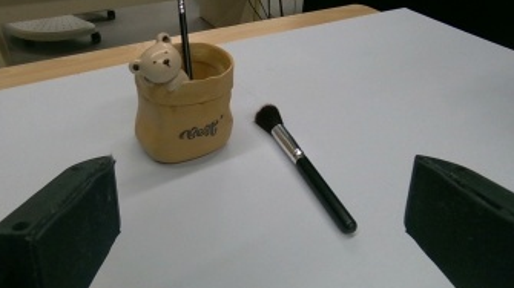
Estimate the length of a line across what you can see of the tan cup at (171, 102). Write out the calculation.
Actual size ≈ 7.1 cm
Edges: (138, 102), (229, 102)
Apparent size = 229 - 138 = 91 px
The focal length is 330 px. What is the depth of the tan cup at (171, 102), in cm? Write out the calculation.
Distance = focal length * actual size / apparent size = 330 * 7.1 / 91 = 25.7 cm
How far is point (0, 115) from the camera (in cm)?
32.3
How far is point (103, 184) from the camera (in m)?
0.085
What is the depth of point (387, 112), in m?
0.361
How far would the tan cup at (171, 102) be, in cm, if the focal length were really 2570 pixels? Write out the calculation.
Distance = focal length * actual size / apparent size = 2570 * 7.1 / 91 = 200.5 cm
